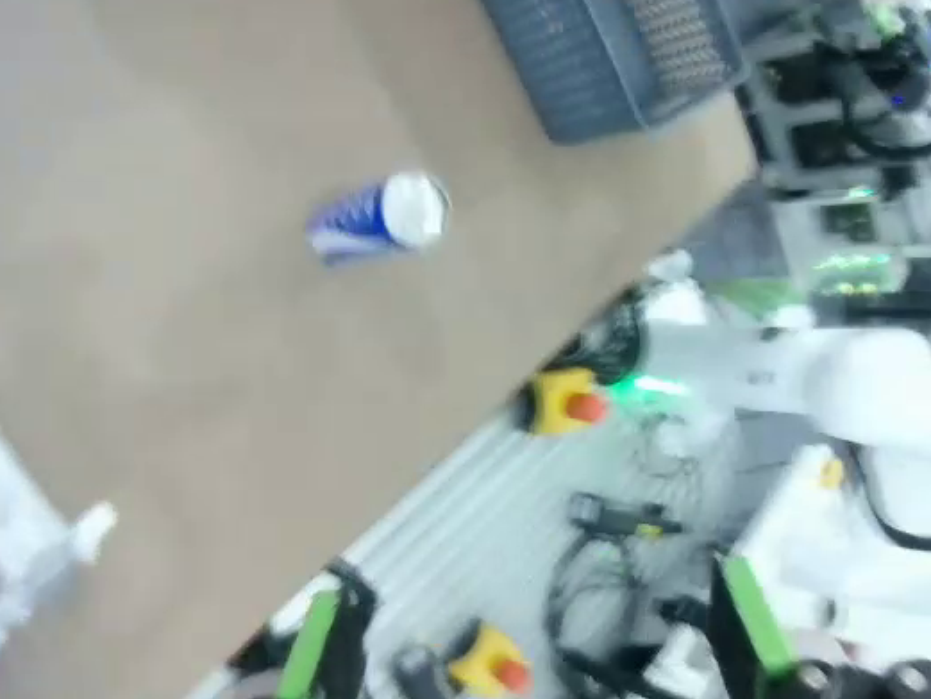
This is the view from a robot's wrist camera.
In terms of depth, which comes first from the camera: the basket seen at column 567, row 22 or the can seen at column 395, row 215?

The can

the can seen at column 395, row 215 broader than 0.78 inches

Yep

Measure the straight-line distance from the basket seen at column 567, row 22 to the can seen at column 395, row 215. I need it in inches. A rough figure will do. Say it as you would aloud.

Eleven inches

